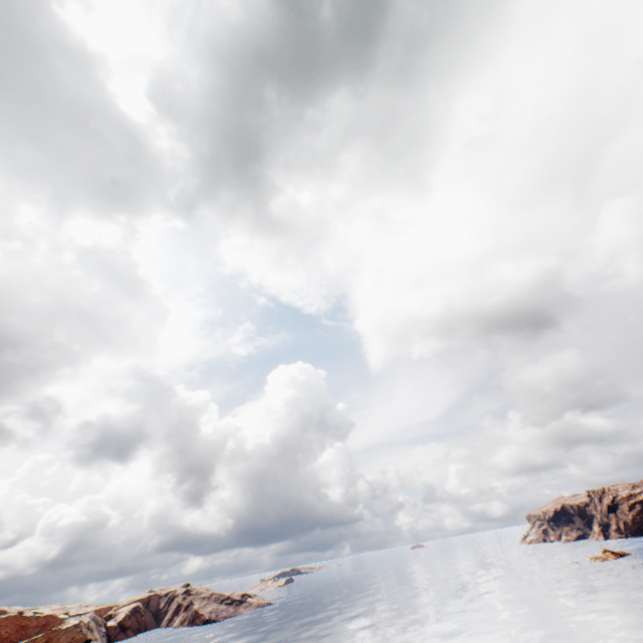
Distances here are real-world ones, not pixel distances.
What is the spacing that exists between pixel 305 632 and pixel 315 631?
7.40 ft

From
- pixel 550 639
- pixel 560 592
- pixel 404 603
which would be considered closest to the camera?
pixel 550 639

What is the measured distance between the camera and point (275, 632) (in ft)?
227

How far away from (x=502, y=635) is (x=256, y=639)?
50.4 meters

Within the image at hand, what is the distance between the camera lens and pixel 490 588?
71.8 metres

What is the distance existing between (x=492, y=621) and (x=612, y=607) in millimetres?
16198

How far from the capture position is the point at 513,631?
142 feet

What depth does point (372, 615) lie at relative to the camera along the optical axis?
222 feet

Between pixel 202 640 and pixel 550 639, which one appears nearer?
pixel 550 639

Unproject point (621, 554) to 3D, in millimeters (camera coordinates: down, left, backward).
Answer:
(57197, -73750, -79062)

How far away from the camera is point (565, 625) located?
41.7 metres

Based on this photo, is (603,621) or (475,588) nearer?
(603,621)

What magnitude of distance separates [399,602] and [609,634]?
51.2 meters

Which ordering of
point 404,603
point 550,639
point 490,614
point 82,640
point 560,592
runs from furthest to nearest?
point 82,640
point 404,603
point 560,592
point 490,614
point 550,639

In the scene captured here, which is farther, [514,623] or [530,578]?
[530,578]

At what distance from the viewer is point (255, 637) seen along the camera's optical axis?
6819 cm

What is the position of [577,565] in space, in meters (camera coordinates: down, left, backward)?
(59.73, -62.68, -78.81)

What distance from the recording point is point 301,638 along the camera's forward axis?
198ft

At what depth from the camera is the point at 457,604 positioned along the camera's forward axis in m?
63.2

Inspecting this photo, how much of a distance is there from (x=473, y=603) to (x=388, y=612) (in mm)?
17837

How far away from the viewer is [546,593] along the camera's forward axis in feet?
193

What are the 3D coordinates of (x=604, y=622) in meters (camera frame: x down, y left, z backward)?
(37.79, -35.52, -40.38)

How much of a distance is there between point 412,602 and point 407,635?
2795cm
